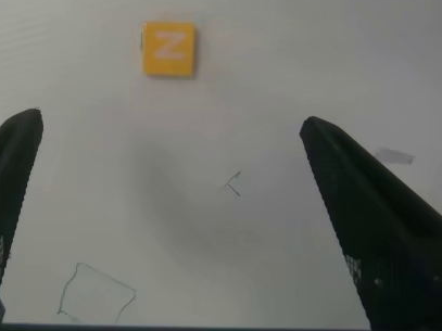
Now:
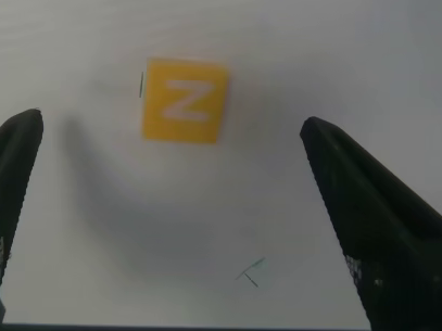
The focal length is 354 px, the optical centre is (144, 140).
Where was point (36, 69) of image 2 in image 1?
[72, 36]
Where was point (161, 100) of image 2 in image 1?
[153, 46]
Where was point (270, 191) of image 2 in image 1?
[239, 115]
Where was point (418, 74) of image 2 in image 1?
[331, 21]
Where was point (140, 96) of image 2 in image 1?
[141, 49]
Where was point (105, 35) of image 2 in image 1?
[116, 9]
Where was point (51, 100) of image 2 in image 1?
[82, 56]
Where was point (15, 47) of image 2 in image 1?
[59, 21]
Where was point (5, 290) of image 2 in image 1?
[52, 204]
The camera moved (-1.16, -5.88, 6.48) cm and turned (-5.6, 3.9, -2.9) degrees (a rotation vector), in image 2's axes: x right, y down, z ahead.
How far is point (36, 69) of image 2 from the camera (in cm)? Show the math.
Same point in image 1: (72, 36)
Lens distortion: small
Without the rotation = (72, 36) rotated by (5.6, -3.9, 2.9) degrees = (50, -9)
Disparity in y = -9 - 69 = -78 px
Pixels from centre = -9 - 140 = -149 px
Depth = (focal length * move down - pixels from centre * move ahead) / disparity = (354 * (-5.88) - (-149) * 6.48) / (-78) = (-2081.52 - (-965.52)) / (-78) = -1116 / (-78) = 14.3 cm
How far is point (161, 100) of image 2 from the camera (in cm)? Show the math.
Same point in image 1: (153, 46)
Lens distortion: small
Without the rotation = (153, 46) rotated by (5.6, -3.9, 2.9) degrees = (135, 8)
Disparity in y = 8 - 100 = -92 px
Pixels from centre = 8 - 140 = -132 px
Depth = (focal length * move down - pixels from centre * move ahead) / disparity = (354 * (-5.88) - (-132) * 6.48) / (-92) = (-2081.52 - (-855.36)) / (-92) = -1226.16 / (-92) = 13.3 cm
